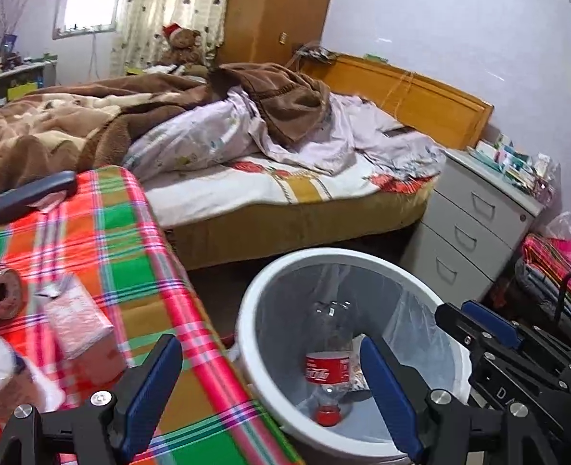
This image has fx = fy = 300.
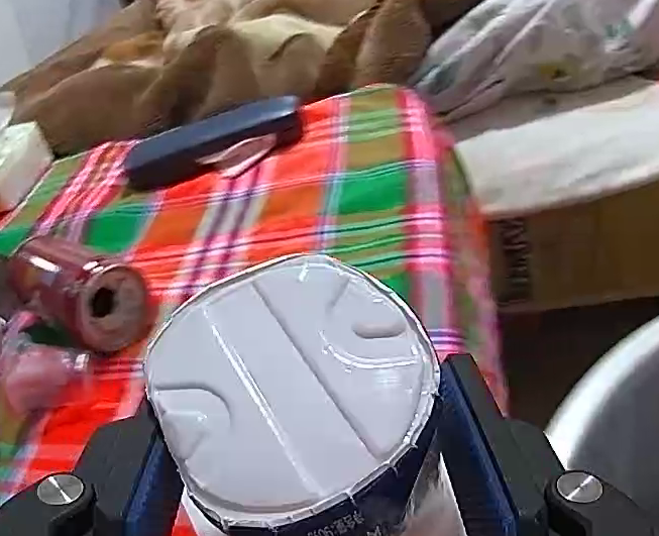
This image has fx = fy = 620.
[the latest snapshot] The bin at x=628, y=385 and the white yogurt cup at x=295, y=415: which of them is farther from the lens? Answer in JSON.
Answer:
{"estimate": "bin"}
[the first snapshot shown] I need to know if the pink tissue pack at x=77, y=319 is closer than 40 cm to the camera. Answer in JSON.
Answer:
{"estimate": true}
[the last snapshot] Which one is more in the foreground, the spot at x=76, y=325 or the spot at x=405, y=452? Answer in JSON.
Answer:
{"estimate": "spot at x=405, y=452"}
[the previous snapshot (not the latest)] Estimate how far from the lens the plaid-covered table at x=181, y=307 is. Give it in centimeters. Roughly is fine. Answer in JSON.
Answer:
{"estimate_cm": 24}
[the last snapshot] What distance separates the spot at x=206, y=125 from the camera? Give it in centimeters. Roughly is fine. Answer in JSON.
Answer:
{"estimate_cm": 47}
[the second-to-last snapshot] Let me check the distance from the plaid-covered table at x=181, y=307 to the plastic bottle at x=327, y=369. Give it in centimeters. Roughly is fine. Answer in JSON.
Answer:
{"estimate_cm": 18}
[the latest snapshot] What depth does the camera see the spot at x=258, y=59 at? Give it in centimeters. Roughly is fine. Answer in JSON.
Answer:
{"estimate_cm": 67}
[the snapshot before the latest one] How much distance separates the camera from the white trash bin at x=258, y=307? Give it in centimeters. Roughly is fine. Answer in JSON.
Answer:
{"estimate_cm": 26}
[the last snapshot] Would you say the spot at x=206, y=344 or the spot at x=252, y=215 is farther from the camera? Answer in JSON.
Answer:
{"estimate": "spot at x=252, y=215"}
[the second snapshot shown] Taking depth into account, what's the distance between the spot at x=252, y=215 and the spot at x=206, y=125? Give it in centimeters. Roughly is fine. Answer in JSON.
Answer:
{"estimate_cm": 11}
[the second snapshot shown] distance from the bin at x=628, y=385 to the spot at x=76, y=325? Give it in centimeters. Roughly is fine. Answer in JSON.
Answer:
{"estimate_cm": 26}
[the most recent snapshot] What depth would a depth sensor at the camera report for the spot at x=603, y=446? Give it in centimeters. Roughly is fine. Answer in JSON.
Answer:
{"estimate_cm": 22}
